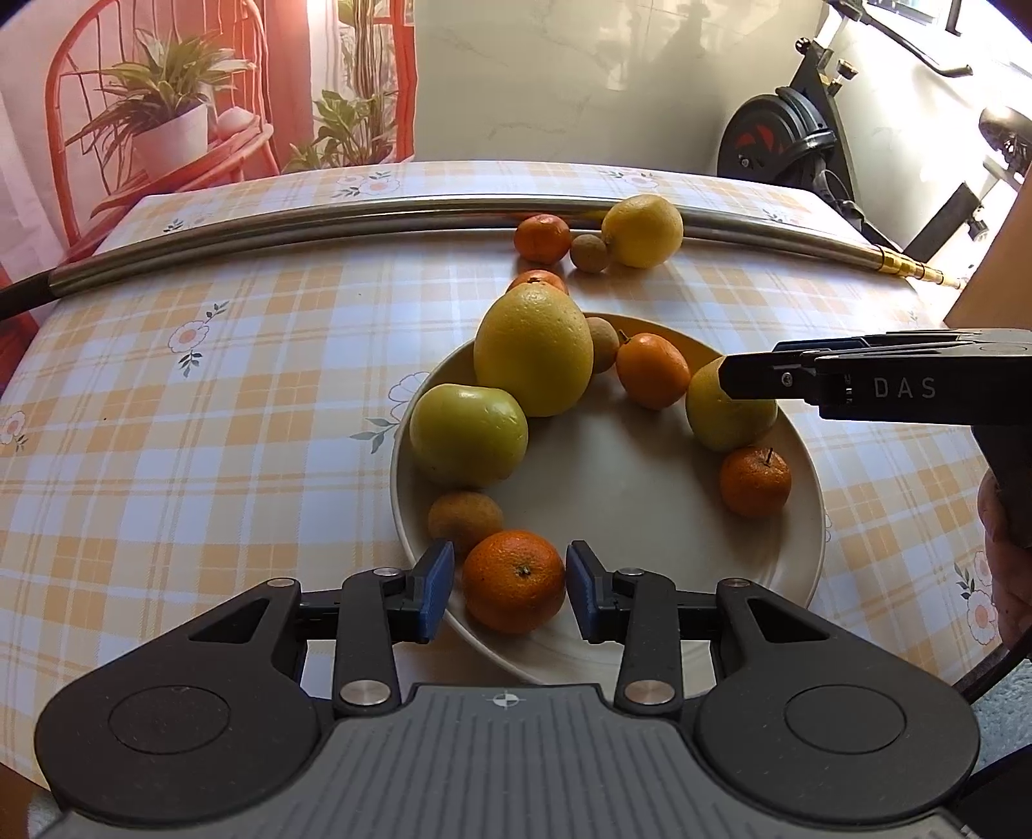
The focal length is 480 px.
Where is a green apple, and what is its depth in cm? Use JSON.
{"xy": [468, 433], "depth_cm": 18.2}
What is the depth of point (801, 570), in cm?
17.8
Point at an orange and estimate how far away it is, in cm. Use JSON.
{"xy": [515, 579], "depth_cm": 14.7}
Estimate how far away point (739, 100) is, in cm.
118.0
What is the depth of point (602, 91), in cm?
116.7
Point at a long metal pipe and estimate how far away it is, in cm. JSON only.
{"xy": [258, 223], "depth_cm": 31.2}
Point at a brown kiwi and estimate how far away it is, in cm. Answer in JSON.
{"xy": [465, 520], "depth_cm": 17.9}
